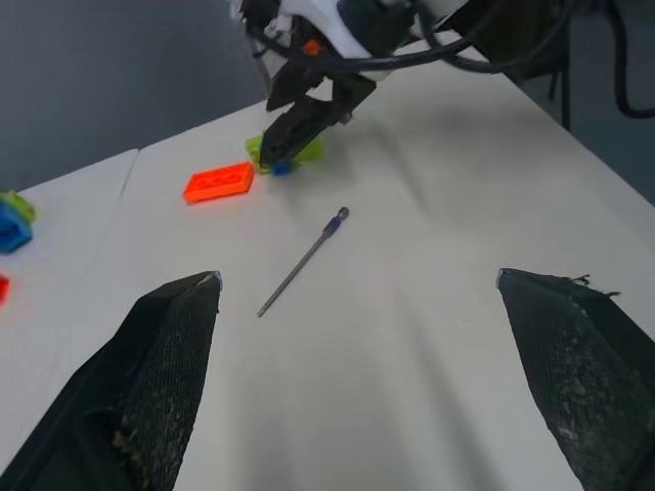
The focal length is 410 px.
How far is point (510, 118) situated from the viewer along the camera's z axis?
1.028 ft

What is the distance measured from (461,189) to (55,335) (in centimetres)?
32.7

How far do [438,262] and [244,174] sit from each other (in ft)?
0.647

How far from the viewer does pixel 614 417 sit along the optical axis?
63 millimetres

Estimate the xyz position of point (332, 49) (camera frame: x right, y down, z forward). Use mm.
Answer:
(3, -107, 216)

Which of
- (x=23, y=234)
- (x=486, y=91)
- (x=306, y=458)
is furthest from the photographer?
(x=23, y=234)

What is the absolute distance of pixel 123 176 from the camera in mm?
481

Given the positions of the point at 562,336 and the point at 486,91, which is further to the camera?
the point at 486,91

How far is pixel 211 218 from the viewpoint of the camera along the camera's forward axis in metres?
0.351

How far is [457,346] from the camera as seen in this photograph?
0.662ft

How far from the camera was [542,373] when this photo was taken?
8.3 centimetres

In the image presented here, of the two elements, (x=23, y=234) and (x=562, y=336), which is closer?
(x=562, y=336)

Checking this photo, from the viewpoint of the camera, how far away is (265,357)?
23.3 cm

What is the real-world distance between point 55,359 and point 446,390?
10.98 inches

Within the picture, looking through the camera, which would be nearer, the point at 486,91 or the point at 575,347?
the point at 575,347

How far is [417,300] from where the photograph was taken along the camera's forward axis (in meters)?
0.227

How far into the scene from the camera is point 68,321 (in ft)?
1.056

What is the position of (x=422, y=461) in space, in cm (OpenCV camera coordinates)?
(4.1, 9.3, 17.3)

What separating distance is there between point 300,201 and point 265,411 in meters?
0.168

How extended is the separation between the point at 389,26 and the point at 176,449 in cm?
21.1

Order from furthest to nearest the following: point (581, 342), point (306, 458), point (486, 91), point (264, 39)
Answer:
point (486, 91)
point (264, 39)
point (306, 458)
point (581, 342)

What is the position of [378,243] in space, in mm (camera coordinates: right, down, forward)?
(33, -2, 266)

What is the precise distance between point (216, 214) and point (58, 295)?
0.156 meters
